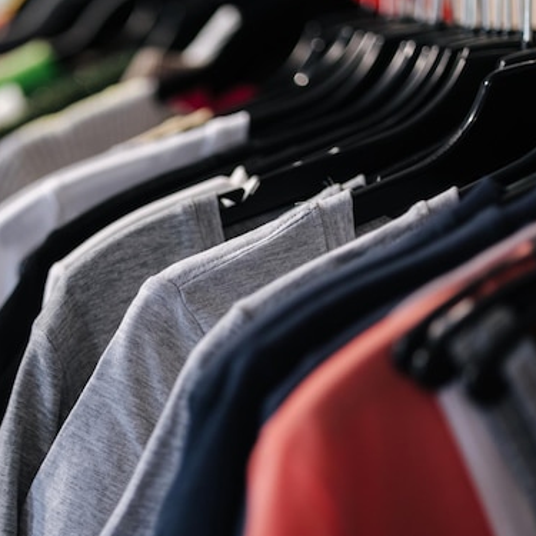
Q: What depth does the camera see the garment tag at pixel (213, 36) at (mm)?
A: About 1384 mm.
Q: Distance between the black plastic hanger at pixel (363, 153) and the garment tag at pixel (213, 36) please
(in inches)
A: About 16.3 in.
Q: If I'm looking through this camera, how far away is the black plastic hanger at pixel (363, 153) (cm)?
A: About 99.4 cm.
